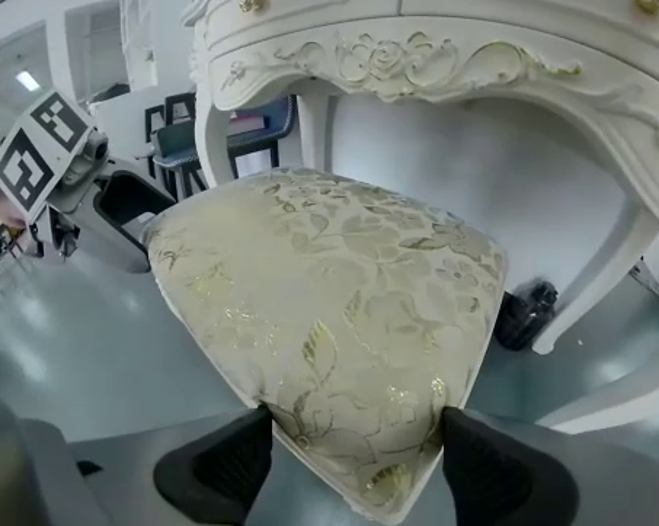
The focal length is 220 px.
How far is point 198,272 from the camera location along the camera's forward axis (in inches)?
4.83

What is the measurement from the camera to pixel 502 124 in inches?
15.30

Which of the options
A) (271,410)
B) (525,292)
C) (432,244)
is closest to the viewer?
(271,410)

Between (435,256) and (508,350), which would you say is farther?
(508,350)

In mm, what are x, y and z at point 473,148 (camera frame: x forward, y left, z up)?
(467, -349, 302)

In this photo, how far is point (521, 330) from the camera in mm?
456

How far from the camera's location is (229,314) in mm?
102

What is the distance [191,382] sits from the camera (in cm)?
50.7

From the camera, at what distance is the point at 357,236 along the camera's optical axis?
0.131 metres

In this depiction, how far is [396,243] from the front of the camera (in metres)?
0.126

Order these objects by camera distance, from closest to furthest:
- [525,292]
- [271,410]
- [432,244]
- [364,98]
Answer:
[271,410] → [432,244] → [525,292] → [364,98]

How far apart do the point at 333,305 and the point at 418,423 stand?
2.43 inches

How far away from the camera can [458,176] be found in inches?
20.70

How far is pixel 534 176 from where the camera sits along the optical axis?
38.8 centimetres

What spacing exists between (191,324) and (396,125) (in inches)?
27.10

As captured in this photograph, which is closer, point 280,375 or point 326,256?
point 280,375

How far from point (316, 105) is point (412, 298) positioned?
0.748 meters

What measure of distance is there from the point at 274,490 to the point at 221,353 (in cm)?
47.7

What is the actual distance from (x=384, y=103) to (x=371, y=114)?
5.3cm

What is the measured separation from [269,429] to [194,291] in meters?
0.084

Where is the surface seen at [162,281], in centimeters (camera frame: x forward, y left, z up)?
(12.7, 10.9, -0.8)

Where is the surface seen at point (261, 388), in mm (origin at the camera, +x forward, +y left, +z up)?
(78, 29, -49)

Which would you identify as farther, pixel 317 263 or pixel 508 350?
pixel 508 350
